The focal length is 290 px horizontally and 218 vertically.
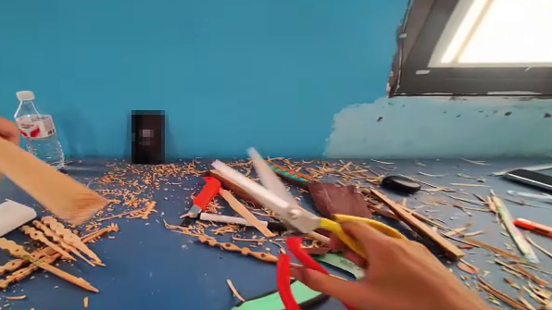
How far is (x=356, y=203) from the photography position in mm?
597

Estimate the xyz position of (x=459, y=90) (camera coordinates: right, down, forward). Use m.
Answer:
(0.396, -0.192, 0.879)

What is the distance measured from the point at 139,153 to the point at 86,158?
154mm

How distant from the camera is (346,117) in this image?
81.9cm

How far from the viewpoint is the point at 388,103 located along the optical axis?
2.722 ft

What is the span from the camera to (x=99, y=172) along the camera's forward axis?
0.567m

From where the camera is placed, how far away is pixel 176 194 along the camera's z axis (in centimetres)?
52.5

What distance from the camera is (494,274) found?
0.500 m

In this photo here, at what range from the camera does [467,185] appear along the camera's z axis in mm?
804

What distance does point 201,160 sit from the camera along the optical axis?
69.7 centimetres

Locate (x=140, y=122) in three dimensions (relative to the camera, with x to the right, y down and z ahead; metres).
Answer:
(-0.315, -0.106, 0.628)

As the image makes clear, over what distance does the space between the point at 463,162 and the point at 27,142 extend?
1.090 meters

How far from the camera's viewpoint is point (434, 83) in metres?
0.839

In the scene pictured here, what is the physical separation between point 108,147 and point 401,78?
710mm

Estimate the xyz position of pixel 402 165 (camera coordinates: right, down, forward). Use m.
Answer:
(0.290, 0.041, 0.866)
